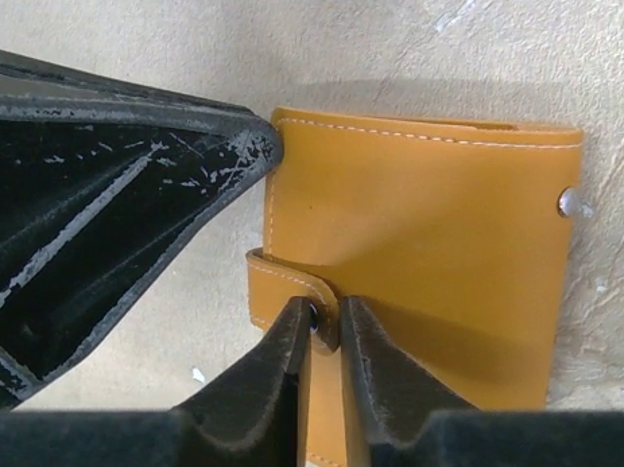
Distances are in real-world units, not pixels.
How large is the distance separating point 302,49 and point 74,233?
0.074m

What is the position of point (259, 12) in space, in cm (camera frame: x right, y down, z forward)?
(-1.4, -5.8, 15.6)

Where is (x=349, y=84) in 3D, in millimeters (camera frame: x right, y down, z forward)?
(10, -38, 151)

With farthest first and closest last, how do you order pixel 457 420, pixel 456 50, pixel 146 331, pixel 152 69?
pixel 146 331
pixel 152 69
pixel 456 50
pixel 457 420

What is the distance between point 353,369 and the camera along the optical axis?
9.8 centimetres

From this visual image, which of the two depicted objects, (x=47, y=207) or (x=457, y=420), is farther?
(x=47, y=207)

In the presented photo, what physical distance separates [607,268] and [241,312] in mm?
112

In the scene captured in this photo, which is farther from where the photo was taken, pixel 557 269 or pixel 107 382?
pixel 107 382

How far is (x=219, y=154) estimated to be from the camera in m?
0.139

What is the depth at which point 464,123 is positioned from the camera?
13.1 centimetres

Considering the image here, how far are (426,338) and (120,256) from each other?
0.248 ft

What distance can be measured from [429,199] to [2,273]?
0.293ft

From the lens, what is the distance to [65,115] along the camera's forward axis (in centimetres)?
10.8

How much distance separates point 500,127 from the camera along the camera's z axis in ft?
0.414

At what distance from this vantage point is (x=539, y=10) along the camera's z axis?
0.126 m

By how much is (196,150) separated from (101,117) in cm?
2.5

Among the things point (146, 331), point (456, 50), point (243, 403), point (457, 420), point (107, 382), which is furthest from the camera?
point (107, 382)

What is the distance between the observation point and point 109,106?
0.115 m

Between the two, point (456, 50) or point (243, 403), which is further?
point (456, 50)

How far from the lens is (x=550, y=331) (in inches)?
5.37

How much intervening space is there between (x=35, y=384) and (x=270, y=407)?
0.066m

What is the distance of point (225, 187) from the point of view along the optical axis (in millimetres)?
145

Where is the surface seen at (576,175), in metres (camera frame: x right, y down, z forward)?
(0.057, -0.012, 0.124)
